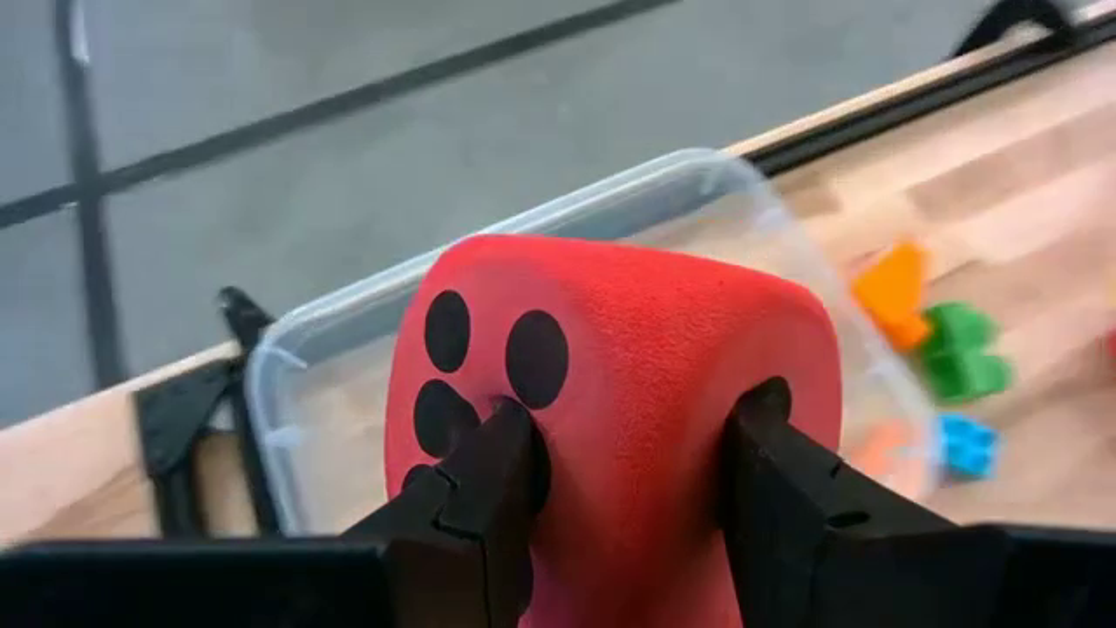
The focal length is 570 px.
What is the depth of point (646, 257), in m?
0.094
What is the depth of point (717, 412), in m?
0.088
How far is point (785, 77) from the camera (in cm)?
161.6
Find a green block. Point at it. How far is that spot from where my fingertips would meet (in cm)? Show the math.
Where the fingertips would meet: pixel (615, 417), depth ≈ 11.0 cm
Green block: pixel (966, 374), depth ≈ 35.8 cm
Forward = object depth - fingertip depth = 35.8 - 11.0 = 24.8 cm
Right of the fingertips ≈ 24.8 cm
Down from the fingertips ≈ 1.6 cm
Straight-line distance = sqrt(forward^2 + right^2 + down^2) = sqrt(24.8^2 + 24.8^2 + 1.6^2) = 35.1 cm
